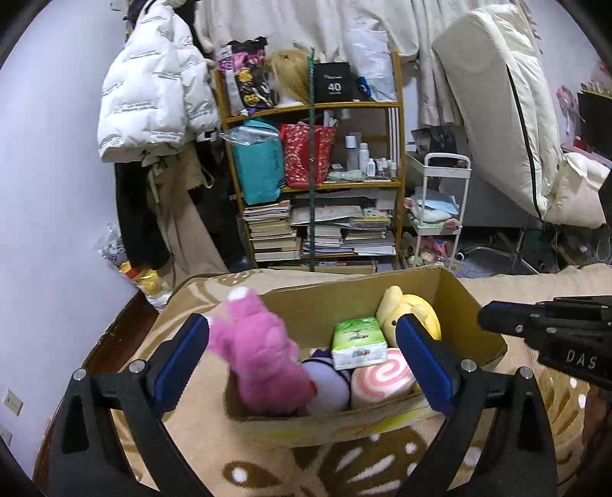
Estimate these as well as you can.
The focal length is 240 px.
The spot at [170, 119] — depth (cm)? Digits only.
52.8
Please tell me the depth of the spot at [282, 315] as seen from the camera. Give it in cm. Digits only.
26.8
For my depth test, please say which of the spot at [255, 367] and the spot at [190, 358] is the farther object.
spot at [255, 367]
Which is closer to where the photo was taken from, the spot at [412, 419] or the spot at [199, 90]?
spot at [412, 419]
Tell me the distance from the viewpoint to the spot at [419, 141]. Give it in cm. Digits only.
78.6
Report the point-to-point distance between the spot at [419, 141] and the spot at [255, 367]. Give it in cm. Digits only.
95.4
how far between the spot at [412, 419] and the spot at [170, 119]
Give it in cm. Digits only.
82.1
